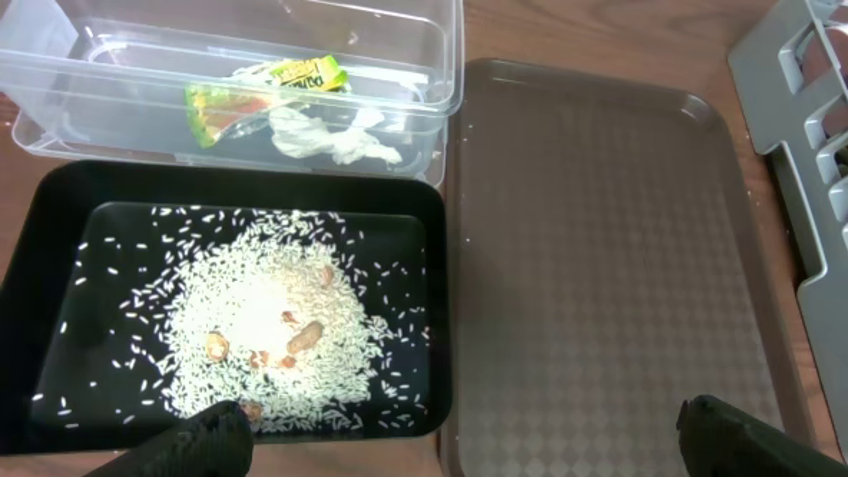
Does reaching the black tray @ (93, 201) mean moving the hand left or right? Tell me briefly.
Left, no doubt.
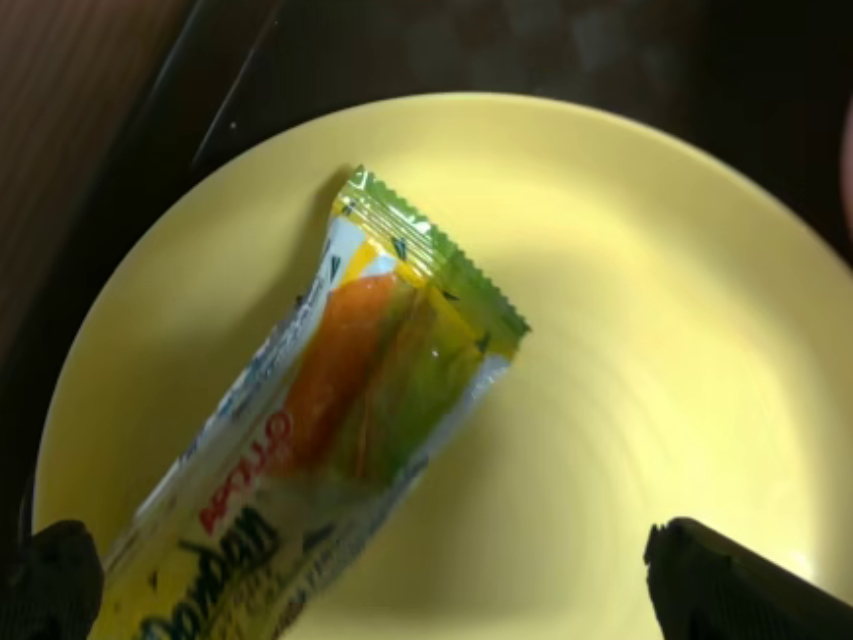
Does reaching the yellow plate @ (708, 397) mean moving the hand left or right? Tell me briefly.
Right, no doubt.
